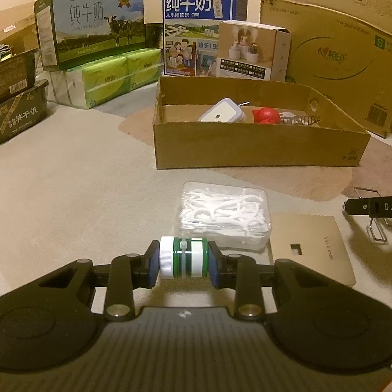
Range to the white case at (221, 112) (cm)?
30.4cm or so.
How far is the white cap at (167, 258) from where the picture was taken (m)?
Roughly 0.131m from the viewpoint.
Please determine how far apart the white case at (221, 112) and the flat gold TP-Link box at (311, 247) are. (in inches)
Looks like 8.6in.
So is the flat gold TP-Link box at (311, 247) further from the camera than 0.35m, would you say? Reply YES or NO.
NO.
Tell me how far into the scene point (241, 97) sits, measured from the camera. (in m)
I'd say 0.419m.
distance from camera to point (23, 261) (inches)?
Point (23, 261) sits about 6.5in away.
